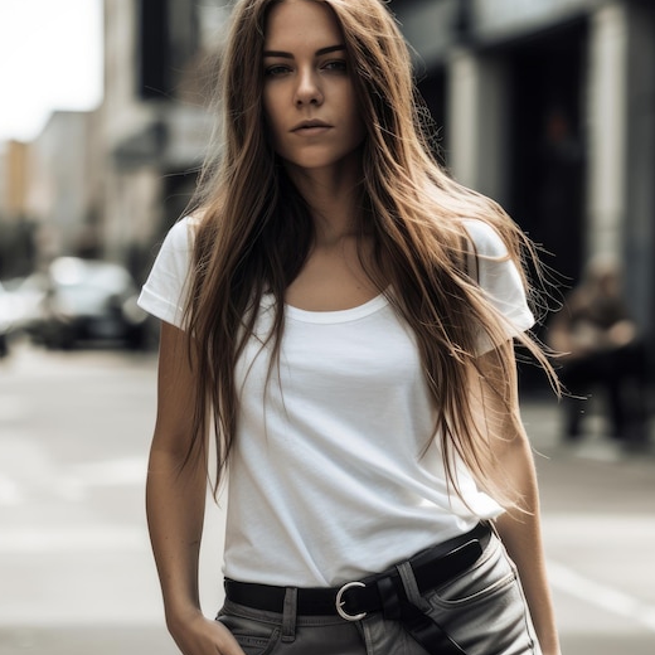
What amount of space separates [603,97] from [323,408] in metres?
15.2

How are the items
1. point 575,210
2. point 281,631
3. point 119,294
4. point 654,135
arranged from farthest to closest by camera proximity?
point 119,294
point 575,210
point 654,135
point 281,631

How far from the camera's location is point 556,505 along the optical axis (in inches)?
414

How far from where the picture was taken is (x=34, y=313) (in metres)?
39.1

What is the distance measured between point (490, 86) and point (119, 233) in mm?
40305

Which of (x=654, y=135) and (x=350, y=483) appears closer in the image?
(x=350, y=483)

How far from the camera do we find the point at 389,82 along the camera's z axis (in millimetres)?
2513

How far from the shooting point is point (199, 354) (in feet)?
8.15

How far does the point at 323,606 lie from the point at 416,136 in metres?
0.78

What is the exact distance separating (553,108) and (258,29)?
1861 cm

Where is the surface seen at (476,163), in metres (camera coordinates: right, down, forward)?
(1.93, -2.13, 20.93)

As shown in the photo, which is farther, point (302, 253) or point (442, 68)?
point (442, 68)

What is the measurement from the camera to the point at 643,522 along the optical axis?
9840mm

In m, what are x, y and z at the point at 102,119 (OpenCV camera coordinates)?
(-9.63, -8.93, 69.37)

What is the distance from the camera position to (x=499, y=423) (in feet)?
8.47

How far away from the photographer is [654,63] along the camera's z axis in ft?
54.6

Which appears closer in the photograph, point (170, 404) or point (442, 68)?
point (170, 404)

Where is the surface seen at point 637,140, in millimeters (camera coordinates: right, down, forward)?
(3203, -1930, 16672)

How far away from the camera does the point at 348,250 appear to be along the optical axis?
2.54 m

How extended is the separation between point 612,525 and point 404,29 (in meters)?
13.8

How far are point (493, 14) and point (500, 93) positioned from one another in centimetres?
123

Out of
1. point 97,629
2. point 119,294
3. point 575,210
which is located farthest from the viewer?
point 119,294

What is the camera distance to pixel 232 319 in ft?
8.10
